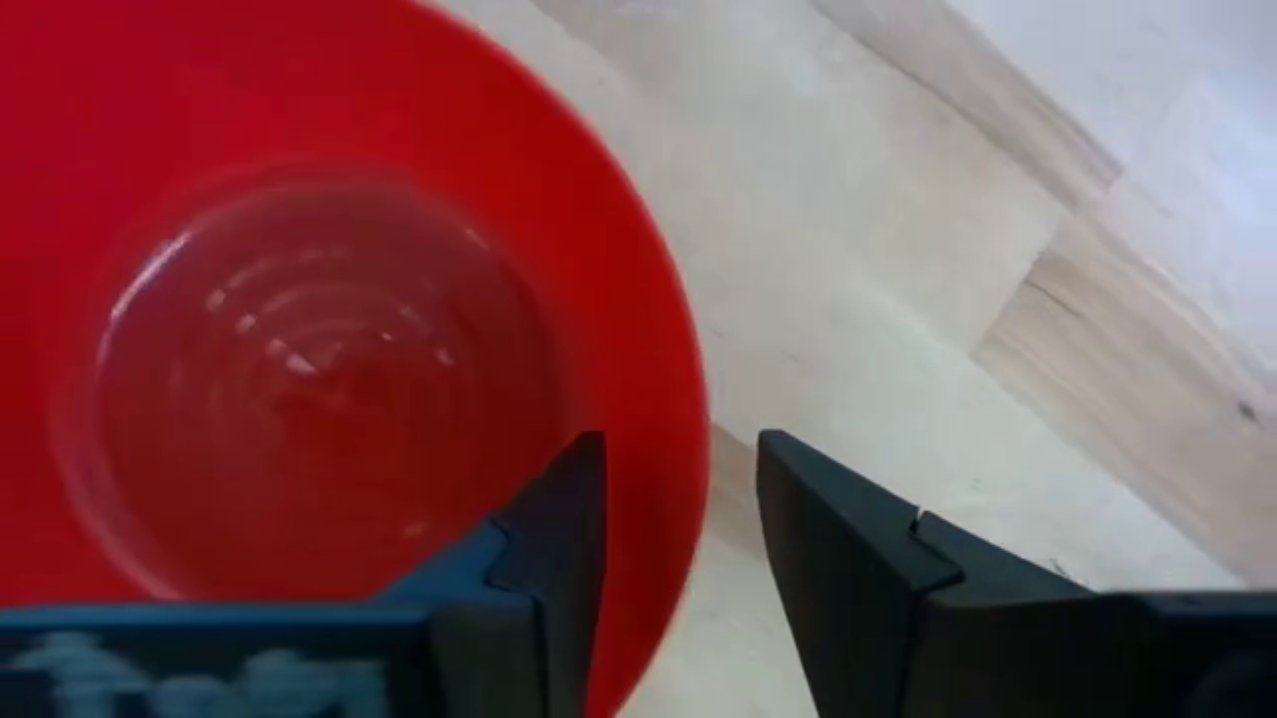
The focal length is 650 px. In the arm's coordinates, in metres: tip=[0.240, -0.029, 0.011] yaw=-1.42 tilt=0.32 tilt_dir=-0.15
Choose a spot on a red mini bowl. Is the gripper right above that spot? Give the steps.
Red mini bowl: pixel (166, 92)
Going straight down, the gripper lands at: (685, 453)
Gap right in the image ≈ -0.088 m
Gap up in the image ≈ 0.062 m
Image right, in the arm's axes = (cos(yaw), sin(yaw)) = (cos(-1.42), sin(-1.42)) = (0.150, -0.989)
Image up, in the arm's axes = (-sin(yaw), cos(yaw)) = (0.989, 0.150)
Move = gap right × image right + gap up × image up = -0.088 × (0.150, -0.989) + 0.062 × (0.989, 0.150) = (0.048, 0.096) m
Target = tip + move = (0.240, -0.029) + (0.048, 0.096) = (0.288, 0.067) m
Distance to move = √(0.048² + 0.096²) = 0.107 m
Lined up (within 0.02 m)? 0.107 ≥ 0.02, so no
